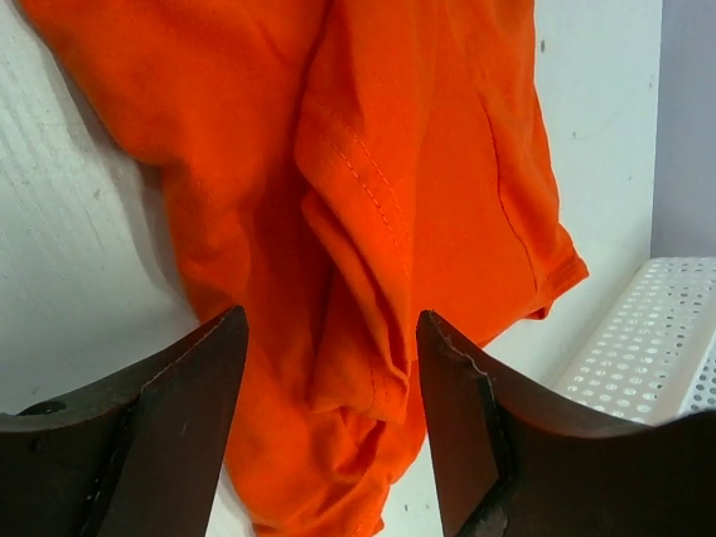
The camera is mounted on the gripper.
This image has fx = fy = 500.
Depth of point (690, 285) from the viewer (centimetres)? 41.2 centimetres.
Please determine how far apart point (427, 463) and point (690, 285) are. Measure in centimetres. 29.4 centimetres.
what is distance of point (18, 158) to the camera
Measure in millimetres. 114 millimetres.
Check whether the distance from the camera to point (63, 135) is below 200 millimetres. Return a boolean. True
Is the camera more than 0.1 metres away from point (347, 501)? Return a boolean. True
